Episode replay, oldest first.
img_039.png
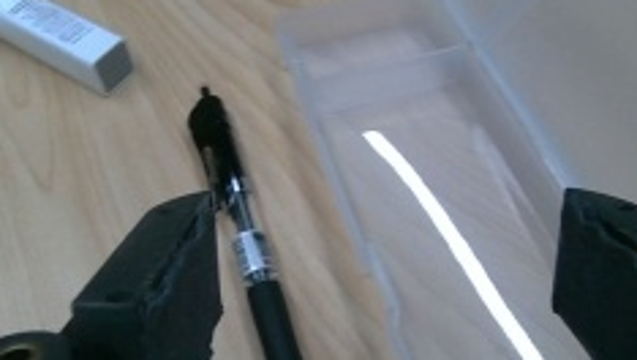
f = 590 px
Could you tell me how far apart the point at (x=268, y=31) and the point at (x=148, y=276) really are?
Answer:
about 21.5 cm
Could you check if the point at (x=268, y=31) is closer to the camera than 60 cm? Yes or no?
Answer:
yes
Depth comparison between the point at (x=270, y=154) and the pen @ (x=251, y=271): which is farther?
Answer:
the point at (x=270, y=154)
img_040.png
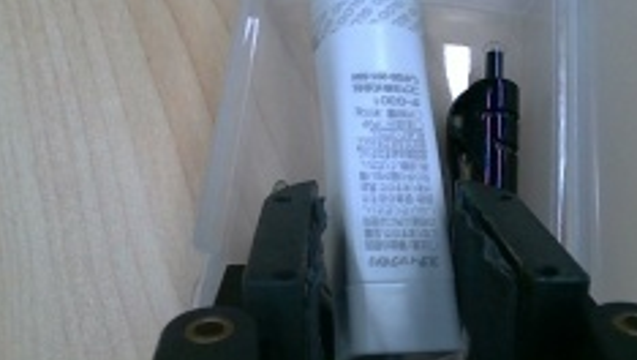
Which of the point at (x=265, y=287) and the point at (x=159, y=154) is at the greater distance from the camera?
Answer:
the point at (x=159, y=154)
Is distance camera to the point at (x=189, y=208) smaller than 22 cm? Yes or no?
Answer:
yes
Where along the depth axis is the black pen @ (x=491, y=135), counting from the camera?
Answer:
about 13.2 cm
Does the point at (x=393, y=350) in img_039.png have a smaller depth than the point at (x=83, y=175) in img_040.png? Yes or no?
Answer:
no
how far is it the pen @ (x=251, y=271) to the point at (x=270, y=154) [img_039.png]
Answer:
about 5.7 cm
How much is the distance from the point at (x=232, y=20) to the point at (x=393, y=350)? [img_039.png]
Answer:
about 17.0 cm
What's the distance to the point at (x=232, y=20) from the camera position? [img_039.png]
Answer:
about 27.8 cm
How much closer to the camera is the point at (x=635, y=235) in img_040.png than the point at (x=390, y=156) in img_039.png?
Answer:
9.2 cm
